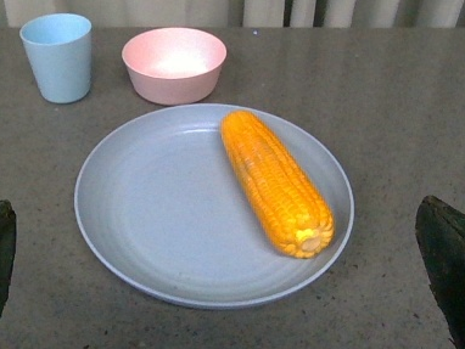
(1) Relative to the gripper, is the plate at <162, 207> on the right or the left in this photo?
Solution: left
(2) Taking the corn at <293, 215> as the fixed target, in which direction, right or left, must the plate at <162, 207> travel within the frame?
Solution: right
